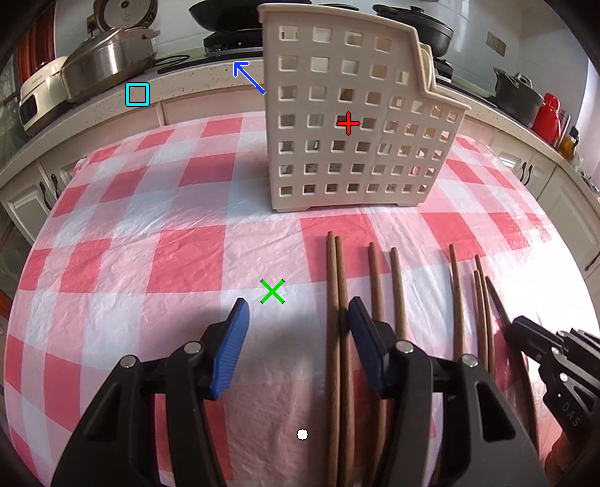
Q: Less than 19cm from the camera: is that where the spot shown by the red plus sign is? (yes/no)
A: Yes
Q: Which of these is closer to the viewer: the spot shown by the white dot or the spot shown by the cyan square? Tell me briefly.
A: That would be the spot shown by the white dot.
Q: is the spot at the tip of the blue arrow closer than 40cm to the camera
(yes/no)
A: Yes
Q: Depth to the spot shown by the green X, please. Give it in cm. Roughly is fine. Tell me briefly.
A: The depth is 14cm.
